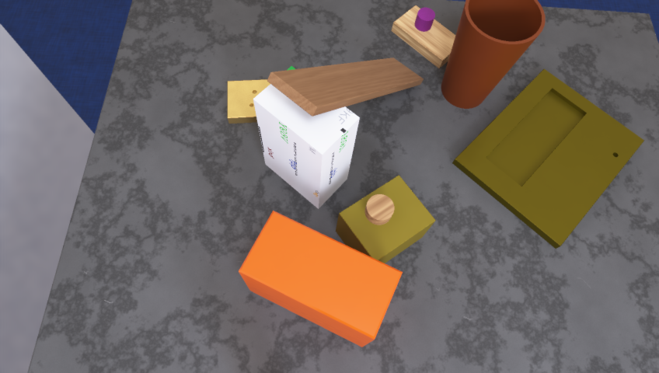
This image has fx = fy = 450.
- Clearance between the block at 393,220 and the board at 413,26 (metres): 0.166
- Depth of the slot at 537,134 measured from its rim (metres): 0.005
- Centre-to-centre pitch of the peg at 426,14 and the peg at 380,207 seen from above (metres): 0.246
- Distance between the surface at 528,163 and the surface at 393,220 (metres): 0.174
